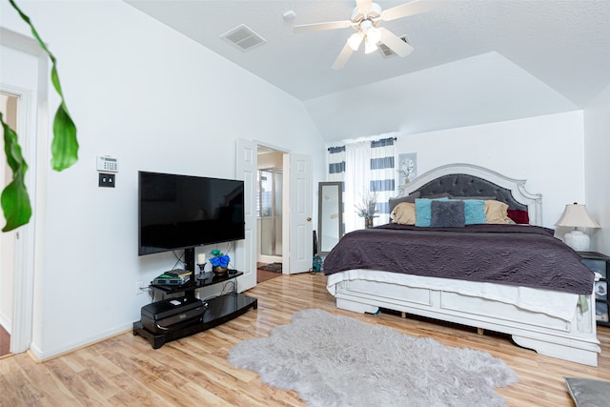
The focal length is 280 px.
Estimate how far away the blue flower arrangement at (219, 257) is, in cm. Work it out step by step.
Opposite edges: (209, 259), (230, 259)
True size ≈ 23.2 cm
Size in the image = 230 - 209 = 21 px
Distance from the camera = focal length × true size / size in the image = 280 × 23.2 / 21 = 309.3 cm
